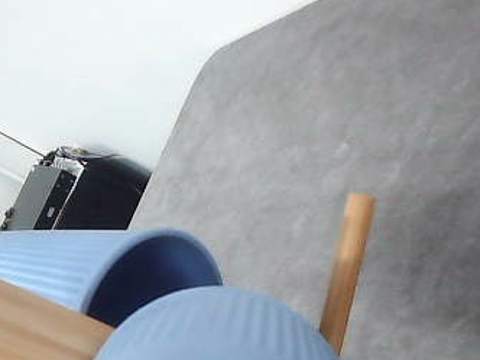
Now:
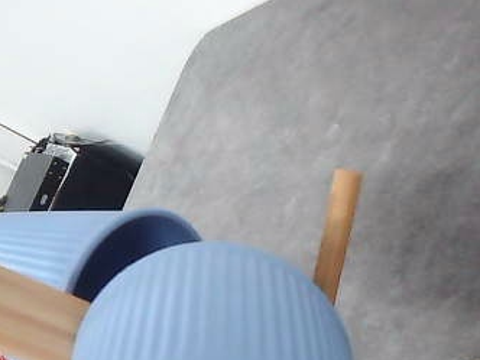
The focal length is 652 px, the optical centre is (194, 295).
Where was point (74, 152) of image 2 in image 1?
[82, 165]
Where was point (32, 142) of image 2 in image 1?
[40, 155]
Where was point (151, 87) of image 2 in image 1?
[159, 102]
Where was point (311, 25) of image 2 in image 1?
[320, 44]
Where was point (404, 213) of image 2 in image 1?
[413, 233]
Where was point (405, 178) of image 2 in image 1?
[414, 198]
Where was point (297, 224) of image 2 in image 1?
[305, 242]
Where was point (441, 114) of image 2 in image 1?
[451, 136]
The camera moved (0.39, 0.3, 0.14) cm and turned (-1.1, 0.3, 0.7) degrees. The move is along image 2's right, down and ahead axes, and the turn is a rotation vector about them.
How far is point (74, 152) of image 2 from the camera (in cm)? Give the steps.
In image 1: (82, 165)
Lens distortion: small
Corrected for the turn = (82, 165) rotated by (1.1, -0.3, -0.7) degrees = (76, 153)
Disparity in x = 76 - 74 = 2 px, too small to triangulate
Estimated depth: about 178.5 cm
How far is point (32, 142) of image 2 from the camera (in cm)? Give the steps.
In image 1: (40, 155)
Lens distortion: small
Corrected for the turn = (40, 155) rotated by (1.1, -0.3, -0.7) degrees = (34, 144)
Disparity in x = 34 - 32 = 2 px, too small to triangulate
Estimated depth: about 218.8 cm
